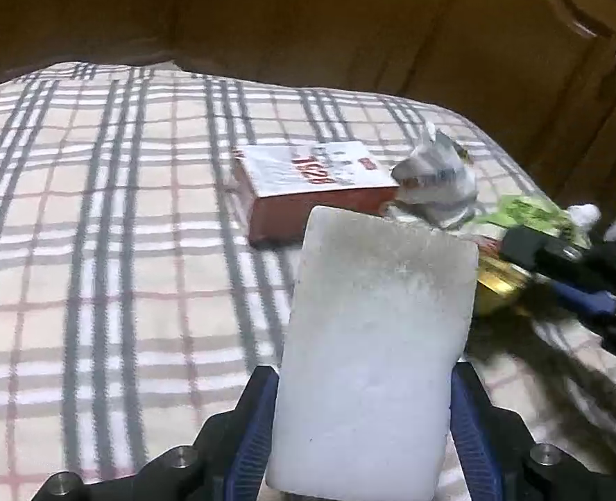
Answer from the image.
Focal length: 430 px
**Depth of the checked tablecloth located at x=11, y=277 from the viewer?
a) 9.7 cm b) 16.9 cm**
b

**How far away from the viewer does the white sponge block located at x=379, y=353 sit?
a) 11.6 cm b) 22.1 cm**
a

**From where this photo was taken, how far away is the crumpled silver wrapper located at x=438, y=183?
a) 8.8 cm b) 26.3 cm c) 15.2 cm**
b

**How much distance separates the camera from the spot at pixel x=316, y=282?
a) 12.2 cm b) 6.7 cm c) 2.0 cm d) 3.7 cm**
a

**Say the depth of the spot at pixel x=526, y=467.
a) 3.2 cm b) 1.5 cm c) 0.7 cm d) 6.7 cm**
d

